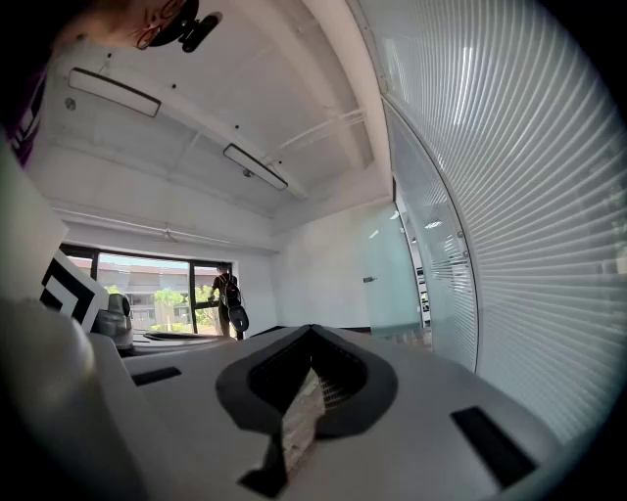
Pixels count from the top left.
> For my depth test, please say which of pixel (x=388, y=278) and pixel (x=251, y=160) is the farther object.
Pixel (x=388, y=278).
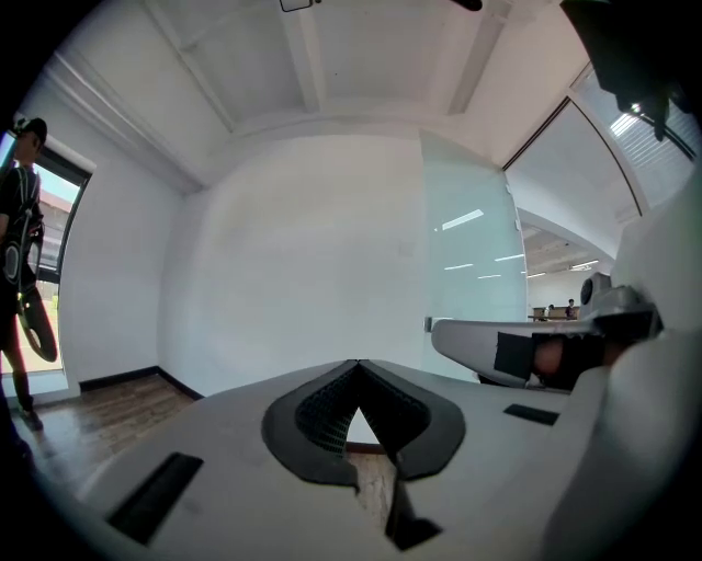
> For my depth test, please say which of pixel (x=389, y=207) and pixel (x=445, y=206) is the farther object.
Pixel (x=389, y=207).
